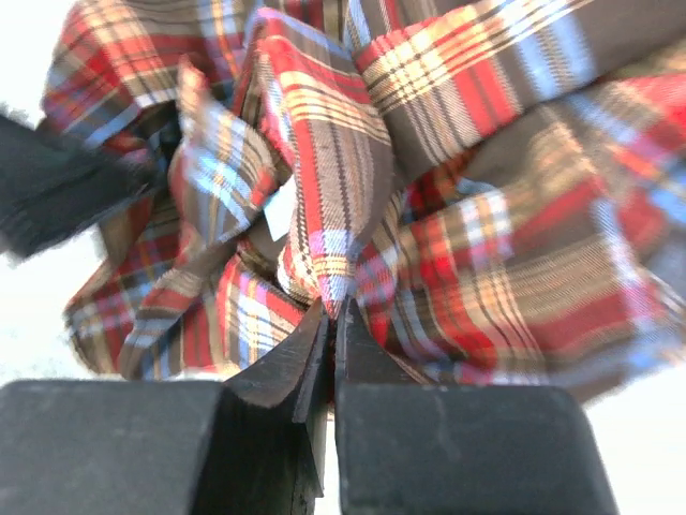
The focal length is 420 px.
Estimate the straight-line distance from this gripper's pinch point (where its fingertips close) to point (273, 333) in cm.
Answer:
4.1

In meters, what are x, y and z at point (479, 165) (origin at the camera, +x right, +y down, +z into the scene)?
(0.058, -0.040, 0.189)

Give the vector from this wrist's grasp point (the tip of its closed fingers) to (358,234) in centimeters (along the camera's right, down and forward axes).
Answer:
(0.8, -2.6, 0.0)

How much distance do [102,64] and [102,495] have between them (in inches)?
9.29

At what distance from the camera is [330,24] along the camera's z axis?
20.2 cm

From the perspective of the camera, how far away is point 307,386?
7.3cm

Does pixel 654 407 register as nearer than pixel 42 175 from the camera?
No

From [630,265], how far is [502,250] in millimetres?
51

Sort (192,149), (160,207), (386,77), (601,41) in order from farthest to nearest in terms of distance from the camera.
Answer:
(160,207)
(192,149)
(386,77)
(601,41)

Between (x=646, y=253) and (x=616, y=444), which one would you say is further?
(x=616, y=444)

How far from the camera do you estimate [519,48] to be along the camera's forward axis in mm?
163

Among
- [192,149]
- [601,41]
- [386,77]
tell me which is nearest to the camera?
[601,41]

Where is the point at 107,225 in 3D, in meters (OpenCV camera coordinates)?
(-0.140, -0.017, 0.239)

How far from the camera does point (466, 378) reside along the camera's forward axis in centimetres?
20.2

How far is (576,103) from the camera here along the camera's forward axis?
0.558ft

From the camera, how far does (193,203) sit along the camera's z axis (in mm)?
223

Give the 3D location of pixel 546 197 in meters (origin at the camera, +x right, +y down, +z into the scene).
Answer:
(0.080, -0.024, 0.172)

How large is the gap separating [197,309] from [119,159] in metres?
0.100

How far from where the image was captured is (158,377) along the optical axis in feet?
0.872

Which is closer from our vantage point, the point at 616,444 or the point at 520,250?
the point at 520,250

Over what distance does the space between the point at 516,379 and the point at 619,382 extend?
0.056 m

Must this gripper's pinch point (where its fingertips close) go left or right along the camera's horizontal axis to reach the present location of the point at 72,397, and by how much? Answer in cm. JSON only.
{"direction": "left", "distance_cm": 1.7}

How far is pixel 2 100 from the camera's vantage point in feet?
1.032

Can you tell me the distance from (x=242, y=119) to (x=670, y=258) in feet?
0.660

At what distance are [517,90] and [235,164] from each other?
12.7 cm

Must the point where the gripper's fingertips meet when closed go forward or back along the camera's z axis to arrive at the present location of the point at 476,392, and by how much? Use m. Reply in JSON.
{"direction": "back", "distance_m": 0.116}

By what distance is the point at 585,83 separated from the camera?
16.7 cm
